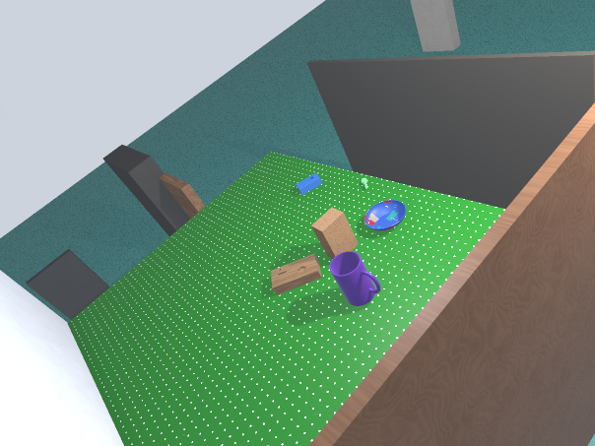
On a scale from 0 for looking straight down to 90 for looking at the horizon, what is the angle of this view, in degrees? About 55°
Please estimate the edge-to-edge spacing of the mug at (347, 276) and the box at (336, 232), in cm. About 9.9 centimetres
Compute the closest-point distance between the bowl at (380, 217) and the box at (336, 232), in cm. About 4.7 centimetres
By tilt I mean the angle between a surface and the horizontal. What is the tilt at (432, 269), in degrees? About 0°
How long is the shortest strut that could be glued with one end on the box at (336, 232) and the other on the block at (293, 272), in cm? About 2.9 centimetres
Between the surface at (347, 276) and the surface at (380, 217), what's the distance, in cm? About 32.6 centimetres
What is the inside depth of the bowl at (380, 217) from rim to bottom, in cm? About 2.7 centimetres
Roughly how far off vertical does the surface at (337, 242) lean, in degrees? About 0°
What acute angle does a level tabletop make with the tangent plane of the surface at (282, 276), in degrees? About 1°
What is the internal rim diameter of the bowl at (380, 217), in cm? About 11.5 centimetres
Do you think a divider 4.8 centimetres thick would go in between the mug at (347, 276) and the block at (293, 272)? Yes
